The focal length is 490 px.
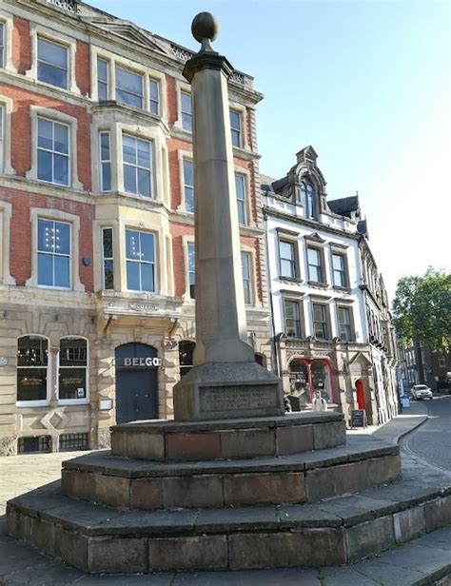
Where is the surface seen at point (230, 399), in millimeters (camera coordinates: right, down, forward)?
(68, 1383, 6422)

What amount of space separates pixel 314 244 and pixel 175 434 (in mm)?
23576

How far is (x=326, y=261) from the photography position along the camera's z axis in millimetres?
28203

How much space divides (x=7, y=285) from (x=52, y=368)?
3053mm

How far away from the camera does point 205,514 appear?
14.4 feet

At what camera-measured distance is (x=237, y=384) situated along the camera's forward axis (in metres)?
6.46

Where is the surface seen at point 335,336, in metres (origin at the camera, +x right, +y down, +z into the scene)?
(6.11, 2.41, 27.38)

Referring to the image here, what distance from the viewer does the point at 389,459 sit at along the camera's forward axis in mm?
5543

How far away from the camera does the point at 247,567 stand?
13.1 feet

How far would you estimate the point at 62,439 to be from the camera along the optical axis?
1617 centimetres

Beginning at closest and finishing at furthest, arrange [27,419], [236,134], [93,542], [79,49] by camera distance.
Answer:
[93,542]
[27,419]
[79,49]
[236,134]

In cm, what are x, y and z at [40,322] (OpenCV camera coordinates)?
(-607, 95, 1616)

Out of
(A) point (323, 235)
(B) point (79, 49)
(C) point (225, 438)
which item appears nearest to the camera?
(C) point (225, 438)

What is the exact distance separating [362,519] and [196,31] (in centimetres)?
760

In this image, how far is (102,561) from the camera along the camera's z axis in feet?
13.3

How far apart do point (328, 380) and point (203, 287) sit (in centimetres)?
2074

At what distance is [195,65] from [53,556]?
723cm

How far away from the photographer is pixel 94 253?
1781 cm

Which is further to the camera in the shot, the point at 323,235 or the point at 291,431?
the point at 323,235

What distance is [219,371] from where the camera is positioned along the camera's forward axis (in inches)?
263

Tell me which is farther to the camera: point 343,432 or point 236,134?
point 236,134

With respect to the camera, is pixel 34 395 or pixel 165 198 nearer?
pixel 34 395

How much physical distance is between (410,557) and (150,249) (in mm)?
16098
